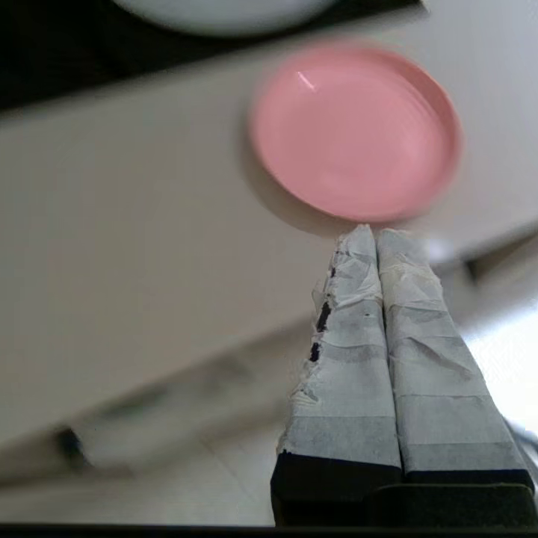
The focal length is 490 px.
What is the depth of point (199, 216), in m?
0.423
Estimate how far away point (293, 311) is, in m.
0.407
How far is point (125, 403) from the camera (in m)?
0.373
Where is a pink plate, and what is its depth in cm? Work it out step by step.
Pixel: (355, 125)
Edges: (256, 102), (456, 161)
Apparent span = √((456 − 256)² + (161 − 102)²) = 209 px
Actual span ≈ 19.6 cm
Depth = focal length × actual span / apparent span = 490 × 19.6 / 209 = 46.0 cm
